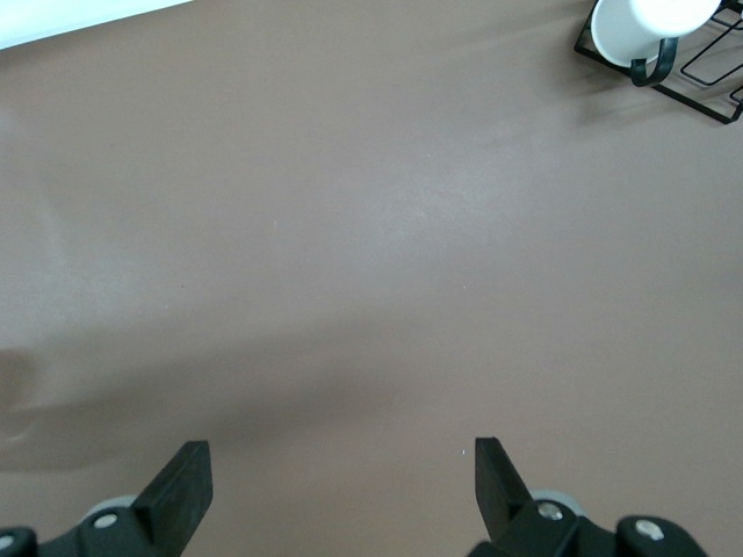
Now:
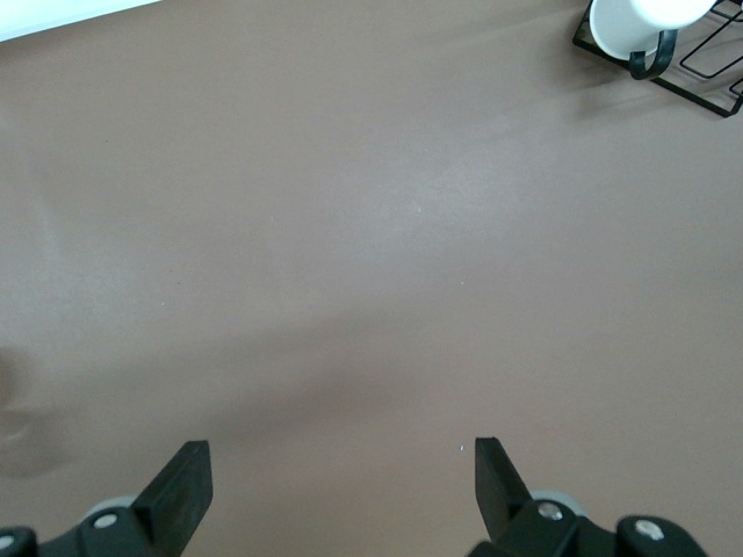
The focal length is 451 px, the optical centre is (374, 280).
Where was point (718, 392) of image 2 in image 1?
[719, 398]
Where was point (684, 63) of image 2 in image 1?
[685, 70]
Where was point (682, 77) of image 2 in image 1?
[682, 84]
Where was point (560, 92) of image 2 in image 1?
[561, 98]
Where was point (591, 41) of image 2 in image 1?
[593, 48]
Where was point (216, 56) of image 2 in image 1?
[221, 61]
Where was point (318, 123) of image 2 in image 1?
[322, 128]
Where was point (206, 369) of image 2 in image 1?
[208, 372]
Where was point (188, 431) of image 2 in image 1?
[189, 432]
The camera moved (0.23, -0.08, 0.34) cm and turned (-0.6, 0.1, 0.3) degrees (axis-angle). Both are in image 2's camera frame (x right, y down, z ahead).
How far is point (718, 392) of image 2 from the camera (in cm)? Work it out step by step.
In image 1: (719, 398)
Lens distortion: small
Corrected for the turn = (719, 398) rotated by (0.6, -0.1, -0.3) degrees = (717, 391)
Disparity in x = 717 − 718 = -1 px, too small to triangulate
Depth by eye ≈ 59.9 cm
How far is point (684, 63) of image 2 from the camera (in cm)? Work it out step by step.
In image 1: (685, 70)
Lens distortion: small
Corrected for the turn = (685, 70) rotated by (0.6, -0.1, -0.3) degrees = (684, 63)
Disparity in x = 684 − 684 = 0 px, too small to triangulate
Depth by eye ≈ 56.8 cm
